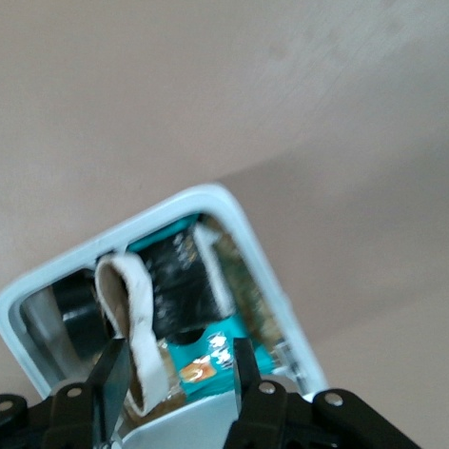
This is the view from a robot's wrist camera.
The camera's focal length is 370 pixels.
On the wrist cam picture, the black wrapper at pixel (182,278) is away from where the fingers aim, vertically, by 2.6cm up.
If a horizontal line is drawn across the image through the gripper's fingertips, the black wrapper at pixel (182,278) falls above it.
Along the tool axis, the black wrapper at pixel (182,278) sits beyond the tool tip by 3.4cm.
